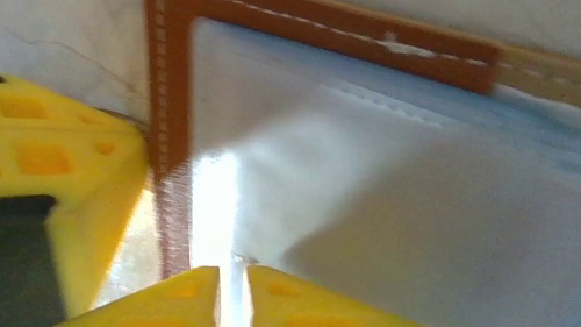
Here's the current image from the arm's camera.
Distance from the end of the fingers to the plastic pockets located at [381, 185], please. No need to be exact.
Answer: ~4 cm.
